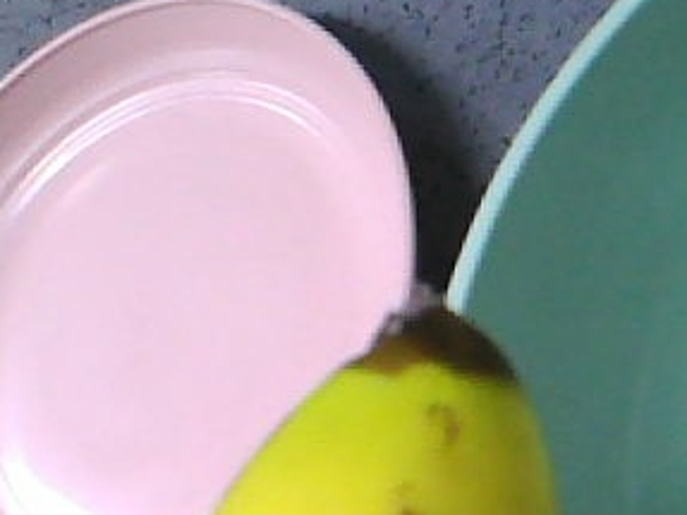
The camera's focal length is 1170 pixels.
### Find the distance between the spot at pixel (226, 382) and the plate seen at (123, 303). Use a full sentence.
distance from the spot at pixel (226, 382) to the plate seen at (123, 303) is roughly 0.051m

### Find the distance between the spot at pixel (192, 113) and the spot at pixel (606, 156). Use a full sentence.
distance from the spot at pixel (192, 113) to the spot at pixel (606, 156) is roughly 0.186m

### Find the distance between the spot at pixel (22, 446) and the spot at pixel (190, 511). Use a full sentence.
distance from the spot at pixel (22, 446) to the spot at pixel (190, 511) is roughly 0.070m

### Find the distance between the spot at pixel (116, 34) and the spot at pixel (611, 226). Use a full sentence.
distance from the spot at pixel (116, 34) to the spot at pixel (611, 226) is roughly 0.208m

